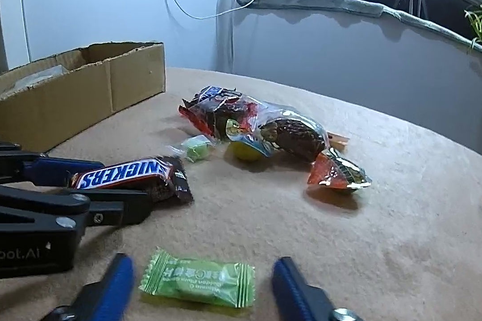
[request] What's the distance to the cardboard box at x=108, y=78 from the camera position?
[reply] It's roughly 24.3 centimetres from the lens.
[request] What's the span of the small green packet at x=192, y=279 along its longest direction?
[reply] I'd put the small green packet at x=192, y=279 at 4.9 centimetres.
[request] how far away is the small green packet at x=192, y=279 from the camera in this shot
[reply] 11.2 centimetres, roughly.
